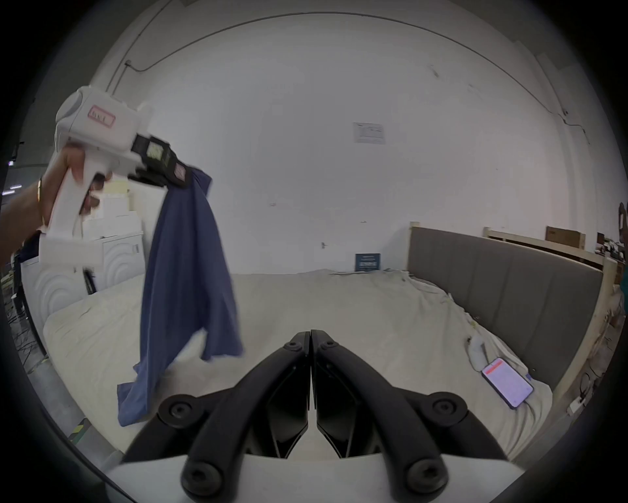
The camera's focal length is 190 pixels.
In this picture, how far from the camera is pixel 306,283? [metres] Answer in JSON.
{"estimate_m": 1.003}
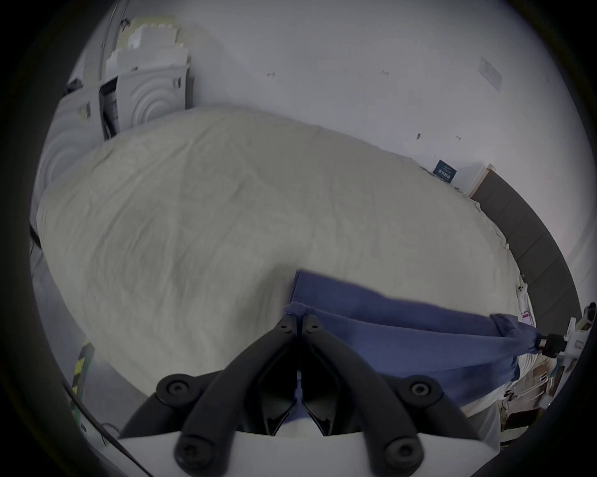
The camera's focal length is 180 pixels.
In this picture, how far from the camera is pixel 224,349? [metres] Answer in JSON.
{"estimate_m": 0.137}
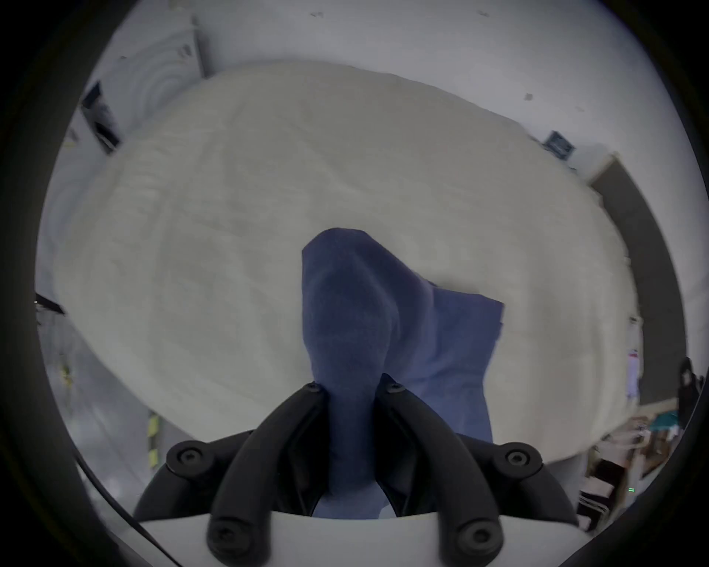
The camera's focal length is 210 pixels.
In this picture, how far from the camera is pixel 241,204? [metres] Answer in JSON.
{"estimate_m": 0.238}
